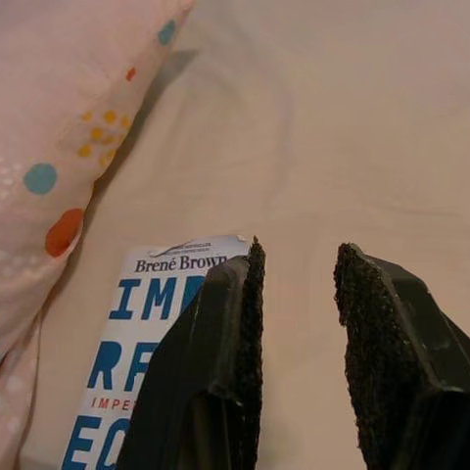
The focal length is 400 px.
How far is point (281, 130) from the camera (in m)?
0.47
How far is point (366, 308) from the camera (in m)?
0.09
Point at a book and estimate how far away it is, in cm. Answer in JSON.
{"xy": [160, 279], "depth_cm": 36.1}
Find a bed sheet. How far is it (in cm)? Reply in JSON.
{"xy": [398, 127], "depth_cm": 45.1}
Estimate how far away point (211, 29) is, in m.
0.60
